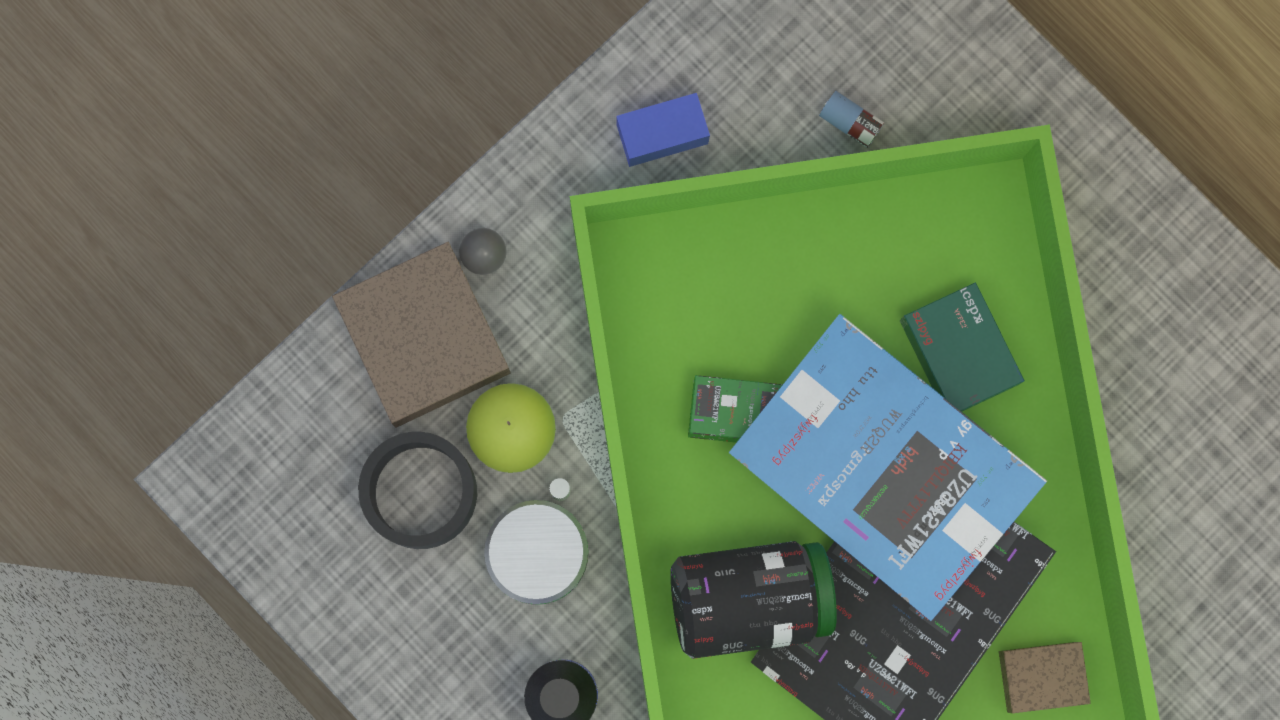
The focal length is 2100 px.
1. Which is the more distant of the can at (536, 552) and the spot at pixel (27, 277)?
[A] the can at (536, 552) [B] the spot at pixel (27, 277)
B
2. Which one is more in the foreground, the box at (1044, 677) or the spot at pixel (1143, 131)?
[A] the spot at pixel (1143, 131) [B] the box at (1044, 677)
B
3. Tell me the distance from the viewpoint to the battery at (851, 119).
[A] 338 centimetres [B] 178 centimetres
B
